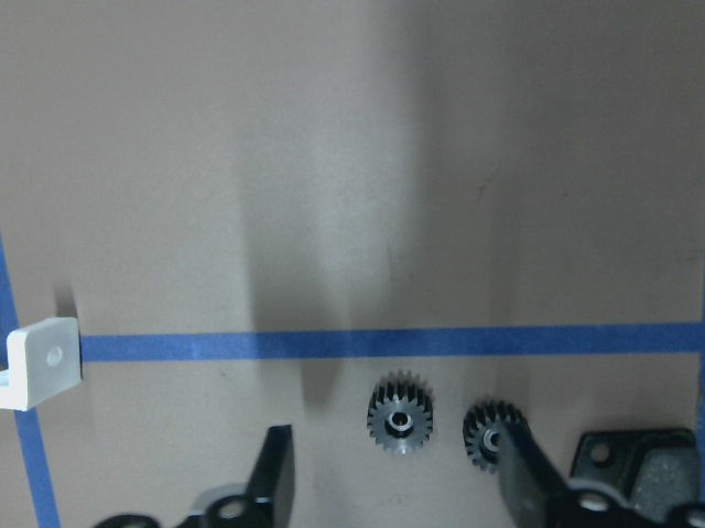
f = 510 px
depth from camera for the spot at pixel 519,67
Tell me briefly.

15.0 cm or so.

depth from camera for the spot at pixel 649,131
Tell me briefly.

15.0 cm or so.

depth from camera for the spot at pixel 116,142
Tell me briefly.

16.8 cm or so.

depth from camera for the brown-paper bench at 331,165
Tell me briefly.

16.2 cm or so.

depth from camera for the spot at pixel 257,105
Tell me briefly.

16.1 cm or so.

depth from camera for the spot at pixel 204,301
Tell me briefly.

17.7 cm or so.

